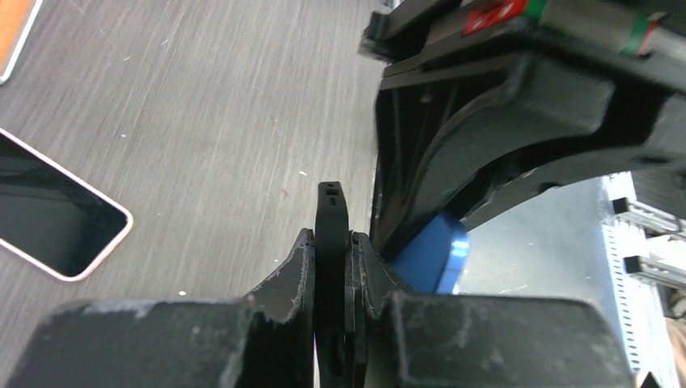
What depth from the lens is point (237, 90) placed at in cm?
43.0

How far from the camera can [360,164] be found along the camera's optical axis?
469mm

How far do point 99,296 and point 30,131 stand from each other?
17.1cm

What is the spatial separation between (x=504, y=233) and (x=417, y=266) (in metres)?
0.450

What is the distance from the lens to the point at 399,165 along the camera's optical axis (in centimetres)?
14.3

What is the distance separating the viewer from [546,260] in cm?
54.9

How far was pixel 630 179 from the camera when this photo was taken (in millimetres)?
725

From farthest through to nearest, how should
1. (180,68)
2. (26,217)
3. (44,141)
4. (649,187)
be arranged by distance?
(649,187) → (180,68) → (44,141) → (26,217)

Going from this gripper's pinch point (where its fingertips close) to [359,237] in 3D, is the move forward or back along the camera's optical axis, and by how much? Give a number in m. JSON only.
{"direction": "back", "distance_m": 0.019}

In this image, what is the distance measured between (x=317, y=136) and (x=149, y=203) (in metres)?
0.211

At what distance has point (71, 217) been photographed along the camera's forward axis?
0.312 m

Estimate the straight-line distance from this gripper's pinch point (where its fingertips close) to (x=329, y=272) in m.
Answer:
0.033

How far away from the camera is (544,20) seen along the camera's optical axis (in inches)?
2.53

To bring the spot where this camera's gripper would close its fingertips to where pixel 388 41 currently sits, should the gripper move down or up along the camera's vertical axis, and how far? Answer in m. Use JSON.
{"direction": "up", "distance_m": 0.076}

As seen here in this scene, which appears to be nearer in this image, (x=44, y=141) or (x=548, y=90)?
(x=548, y=90)

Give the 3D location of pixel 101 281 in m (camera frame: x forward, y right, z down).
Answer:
(0.312, -0.217, 0.078)

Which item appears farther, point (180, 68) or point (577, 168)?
point (180, 68)

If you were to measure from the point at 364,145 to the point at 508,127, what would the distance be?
0.405 m

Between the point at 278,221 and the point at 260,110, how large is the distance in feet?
0.471

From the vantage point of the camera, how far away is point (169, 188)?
361 millimetres

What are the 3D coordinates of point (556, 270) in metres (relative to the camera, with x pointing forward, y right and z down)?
(0.550, 0.338, 0.120)

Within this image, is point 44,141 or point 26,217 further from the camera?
point 44,141

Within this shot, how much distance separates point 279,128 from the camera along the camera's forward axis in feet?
1.431

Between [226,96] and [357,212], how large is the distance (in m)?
0.214

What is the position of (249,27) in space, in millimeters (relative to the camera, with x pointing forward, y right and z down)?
(469, -126, -226)

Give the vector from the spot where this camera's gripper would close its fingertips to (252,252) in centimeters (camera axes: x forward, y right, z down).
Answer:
(22.5, -9.3, 4.4)

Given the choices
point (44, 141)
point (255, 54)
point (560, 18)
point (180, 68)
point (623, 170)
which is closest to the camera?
point (560, 18)
